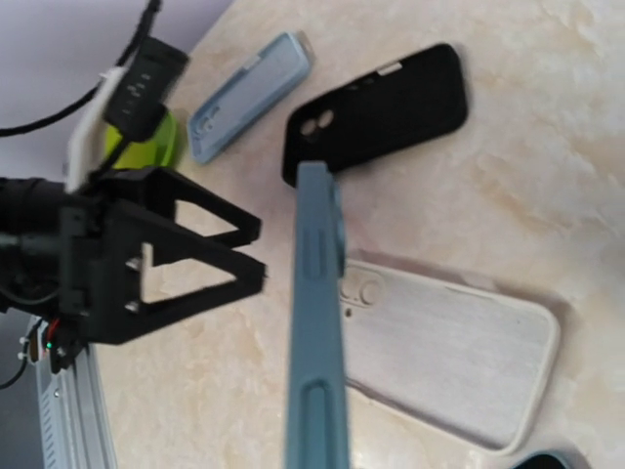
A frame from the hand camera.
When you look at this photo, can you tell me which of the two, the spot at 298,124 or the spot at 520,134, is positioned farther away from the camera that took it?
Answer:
the spot at 298,124
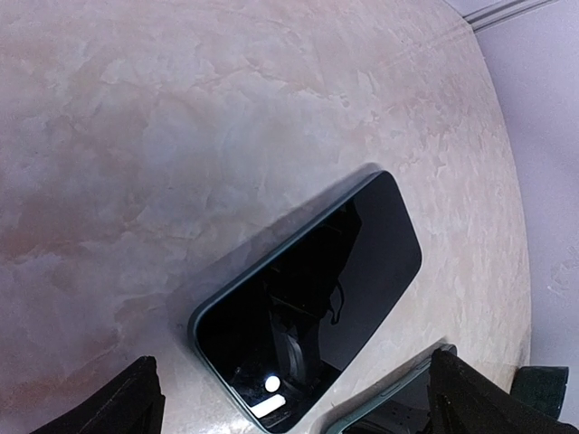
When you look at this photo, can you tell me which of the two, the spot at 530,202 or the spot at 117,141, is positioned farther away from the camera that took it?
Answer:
the spot at 530,202
